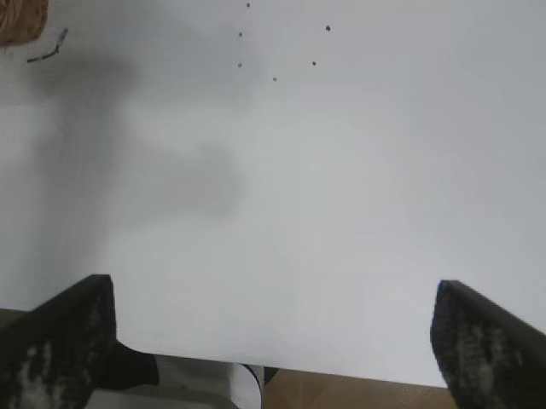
> Give the depth of the surface at (56, 169) relative to the camera.
A. 217 mm B. 380 mm C. 125 mm
B
> Give me the range from the camera to the surface at (358, 146).
A. 678 mm B. 396 mm
B
> distance camera the surface at (143, 198)
A. 166 mm B. 370 mm C. 248 mm D. 552 mm
B
